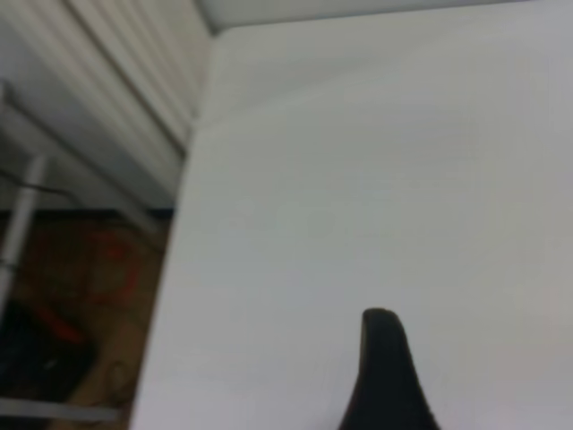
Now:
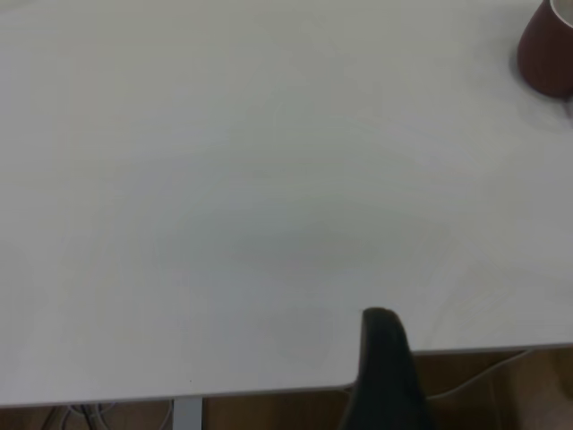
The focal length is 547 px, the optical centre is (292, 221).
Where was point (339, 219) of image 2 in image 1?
[507, 356]
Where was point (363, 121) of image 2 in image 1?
[535, 256]
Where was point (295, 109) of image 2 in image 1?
[468, 240]
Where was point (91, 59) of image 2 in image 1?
[290, 182]
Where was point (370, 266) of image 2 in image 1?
[534, 407]
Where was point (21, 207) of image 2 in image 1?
[239, 316]
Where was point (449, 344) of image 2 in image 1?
out of view
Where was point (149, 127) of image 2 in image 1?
[337, 250]
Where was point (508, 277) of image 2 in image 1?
out of view
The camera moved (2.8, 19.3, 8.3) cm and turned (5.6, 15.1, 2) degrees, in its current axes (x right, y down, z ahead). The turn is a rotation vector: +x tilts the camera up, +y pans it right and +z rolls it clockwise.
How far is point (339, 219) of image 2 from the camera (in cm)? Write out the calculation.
Same point in image 1: (507, 356)
Lens distortion: small
With the camera's turn undone = (507, 356) rotated by (-5.6, -15.1, -2) degrees = (362, 399)
Parallax in y = 399 - 219 = 180 px
Pixels from centre = 399 - 221 = 178 px
Depth = (focal length * move down - pixels from centre * move ahead) / parallax = (547 * 19.3 - 178 * 8.3) / 180 = (10557.1 - 1477.4) / 180 = 9079.7 / 180 = 50.4 cm
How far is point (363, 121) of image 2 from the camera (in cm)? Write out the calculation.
Same point in image 1: (535, 256)
Lens distortion: small
With the camera's turn undone = (535, 256) rotated by (-5.6, -15.1, -2) degrees = (381, 300)
Parallax in y = 300 - 121 = 179 px
Pixels from centre = 300 - 221 = 79 px
Depth = (focal length * move down - pixels from centre * move ahead) / parallax = (547 * 19.3 - 79 * 8.3) / 179 = (10557.1 - 655.7) / 179 = 9901.4 / 179 = 55.3 cm
